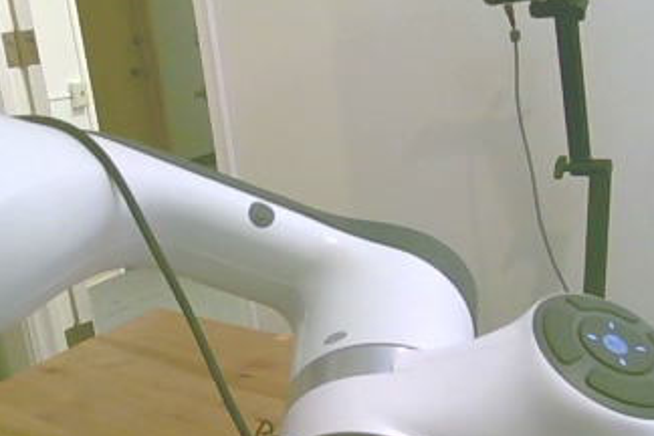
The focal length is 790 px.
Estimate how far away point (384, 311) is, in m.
0.376
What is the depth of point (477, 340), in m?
0.338
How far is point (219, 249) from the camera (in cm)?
40.8
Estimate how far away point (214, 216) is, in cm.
39.8
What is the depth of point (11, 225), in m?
0.305
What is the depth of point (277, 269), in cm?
41.9
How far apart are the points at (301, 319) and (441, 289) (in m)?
0.073
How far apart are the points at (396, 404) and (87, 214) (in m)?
0.155
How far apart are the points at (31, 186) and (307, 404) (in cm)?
15.0
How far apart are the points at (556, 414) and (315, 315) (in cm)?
13.0
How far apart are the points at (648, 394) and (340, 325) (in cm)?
13.6
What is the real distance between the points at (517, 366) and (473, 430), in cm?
3.2
